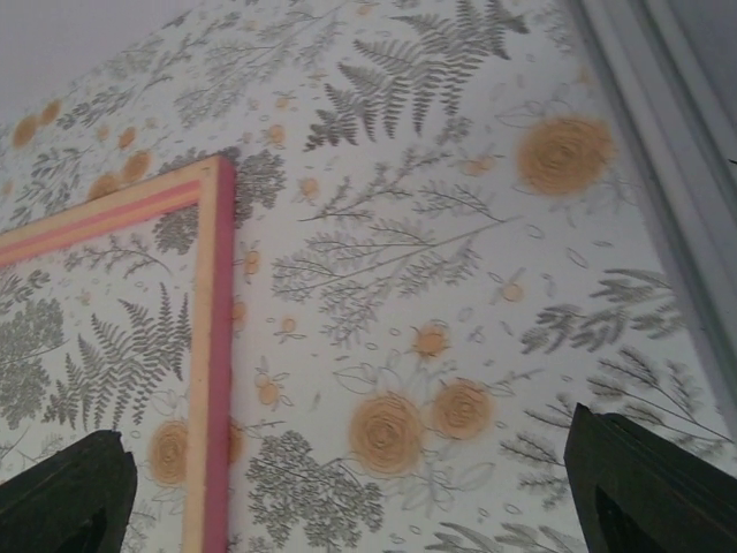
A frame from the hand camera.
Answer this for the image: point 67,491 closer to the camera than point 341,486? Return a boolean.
True
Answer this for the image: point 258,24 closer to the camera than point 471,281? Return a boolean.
False
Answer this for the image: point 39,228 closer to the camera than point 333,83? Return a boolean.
False
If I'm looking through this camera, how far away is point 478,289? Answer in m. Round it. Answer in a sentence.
Point 478,289 is at a depth of 0.26m.
